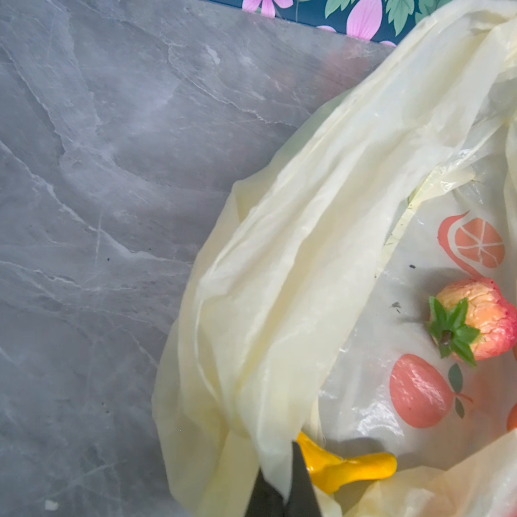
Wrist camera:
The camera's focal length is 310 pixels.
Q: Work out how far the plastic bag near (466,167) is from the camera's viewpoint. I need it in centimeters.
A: 26.7 centimeters
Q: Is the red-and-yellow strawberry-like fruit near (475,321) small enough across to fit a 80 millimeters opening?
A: yes
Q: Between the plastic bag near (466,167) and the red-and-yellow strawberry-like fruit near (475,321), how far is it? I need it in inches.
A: 5.3 inches
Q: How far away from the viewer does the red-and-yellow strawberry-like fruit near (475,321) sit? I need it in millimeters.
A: 205 millimeters
